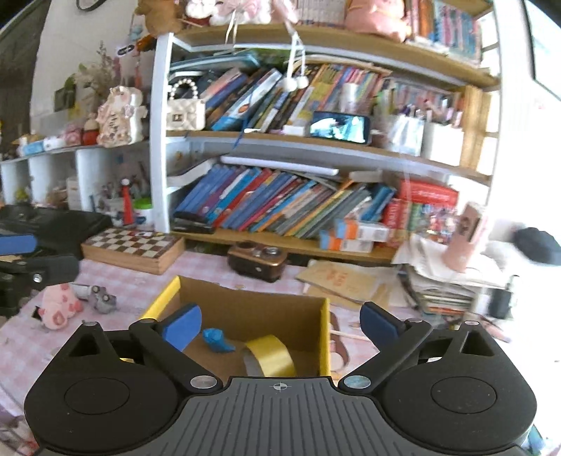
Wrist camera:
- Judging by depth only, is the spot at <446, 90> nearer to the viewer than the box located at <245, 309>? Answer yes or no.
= No
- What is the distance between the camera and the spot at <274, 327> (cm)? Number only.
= 39.5
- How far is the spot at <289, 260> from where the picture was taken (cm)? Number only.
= 70.1
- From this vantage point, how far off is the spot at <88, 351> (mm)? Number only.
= 63
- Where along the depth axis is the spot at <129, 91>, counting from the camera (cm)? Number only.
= 53.7
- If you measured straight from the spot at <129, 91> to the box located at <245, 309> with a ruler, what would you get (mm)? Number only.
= 646
